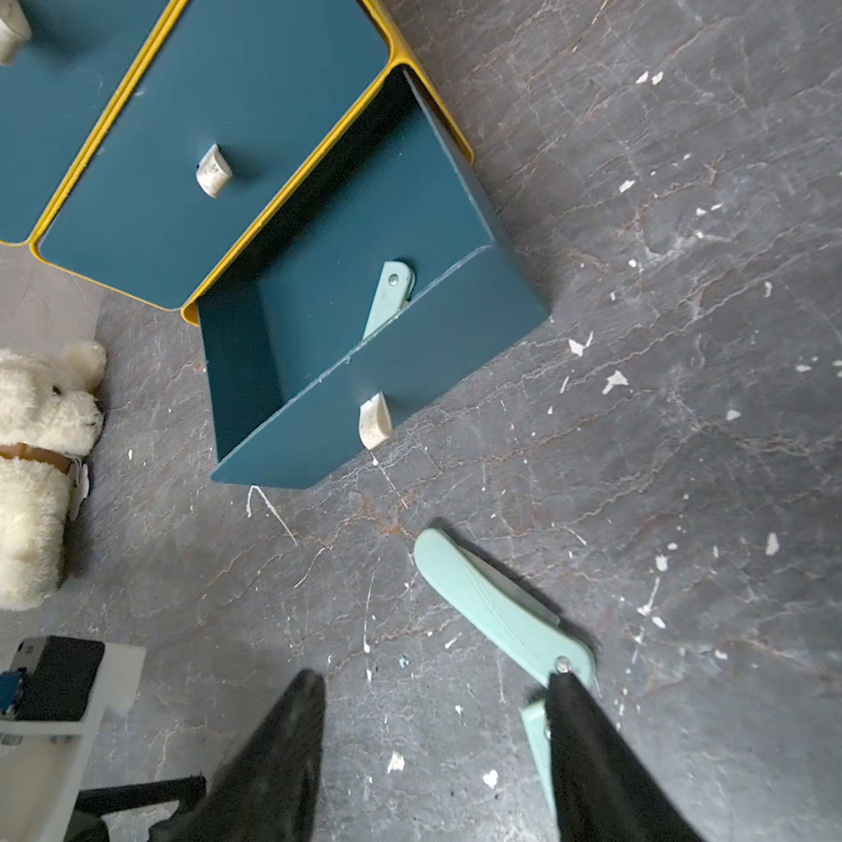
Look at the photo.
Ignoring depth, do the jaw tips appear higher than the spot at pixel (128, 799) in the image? yes
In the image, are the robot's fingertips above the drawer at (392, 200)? no
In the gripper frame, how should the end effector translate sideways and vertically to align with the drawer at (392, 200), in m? left by 0.034 m, up by 0.071 m
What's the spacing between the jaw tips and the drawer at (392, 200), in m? 0.282 m
